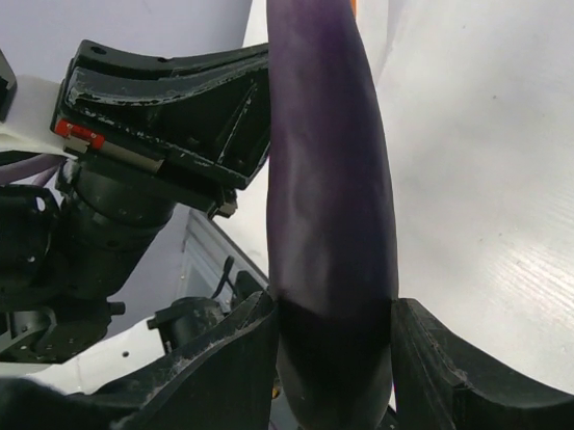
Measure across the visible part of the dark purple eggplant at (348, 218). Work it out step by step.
True size ≈ 4.1 cm
Opposite edges: (268, 222), (394, 216)
Size in pixels = √((394 - 268)² + (222 - 216)²) = 126 px
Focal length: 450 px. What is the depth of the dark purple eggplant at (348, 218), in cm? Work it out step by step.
Distance from the camera = focal length · true size / size in pixels = 450 · 4.1 / 126 = 14.6 cm
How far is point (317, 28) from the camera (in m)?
0.14
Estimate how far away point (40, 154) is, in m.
0.24
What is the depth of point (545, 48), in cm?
32.2
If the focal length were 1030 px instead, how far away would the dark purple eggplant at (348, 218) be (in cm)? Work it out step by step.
Distance from the camera = focal length · true size / size in pixels = 1030 · 4.1 / 126 = 33.5 cm
